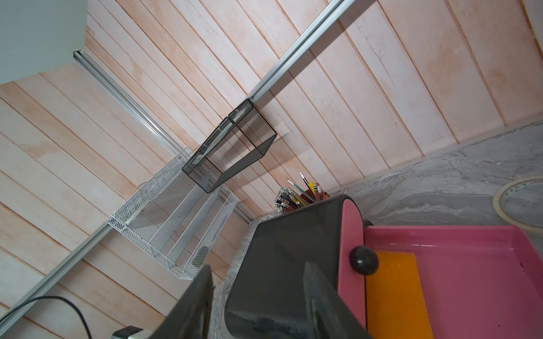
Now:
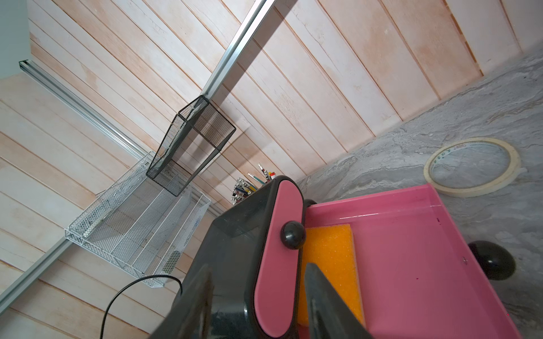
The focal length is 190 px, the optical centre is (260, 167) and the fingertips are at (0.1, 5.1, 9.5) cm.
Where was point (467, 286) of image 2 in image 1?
out of view
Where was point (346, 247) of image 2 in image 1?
[414, 278]
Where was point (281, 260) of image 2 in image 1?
[354, 285]
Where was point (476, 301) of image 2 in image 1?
out of view
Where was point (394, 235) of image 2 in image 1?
[468, 270]
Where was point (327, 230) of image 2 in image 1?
[388, 256]
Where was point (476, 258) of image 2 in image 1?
out of view
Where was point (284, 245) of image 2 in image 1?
[355, 270]
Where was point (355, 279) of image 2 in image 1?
[426, 314]
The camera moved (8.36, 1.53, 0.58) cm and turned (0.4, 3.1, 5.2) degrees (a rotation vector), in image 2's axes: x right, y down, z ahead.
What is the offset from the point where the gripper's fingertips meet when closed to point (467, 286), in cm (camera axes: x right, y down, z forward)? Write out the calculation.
Same point in image 1: out of view, so can't triangulate
Estimated depth ≈ 17.8 cm
Right of the camera ≈ 19.5 cm
Down from the camera ≈ 10.4 cm
From the fingertips = (right, down, depth) - fingertips = (19.5, 10.4, 17.8) - (0.1, 5.1, 9.5) = (19.4, 5.3, 8.3) cm
Between the fingers? no
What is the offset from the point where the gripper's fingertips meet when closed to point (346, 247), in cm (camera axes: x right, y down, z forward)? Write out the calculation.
Same point in image 1: (414, 278)
Lens distortion: small
Without the rotation = (414, 278) rotated by (-0.4, -3.1, -5.2) degrees = (407, 262)
Shift in x = 407 - 346 = 61 px
Pixels from centre = 407 - 260 = 147 px
Depth = (focal length * move right - pixels from centre * move ahead) / shift = (190 * 8.36 - 147 * 0.58) / 61 = (1588.4 - 85.26) / 61 = 1503.14 / 61 = 24.6 cm
Right of the camera ≈ 11.2 cm
Down from the camera ≈ 9.7 cm
From the fingertips = (right, down, depth) - fingertips = (11.2, 9.7, 24.6) - (0.1, 5.1, 9.5) = (11.1, 4.6, 15.1) cm
Between the fingers? no
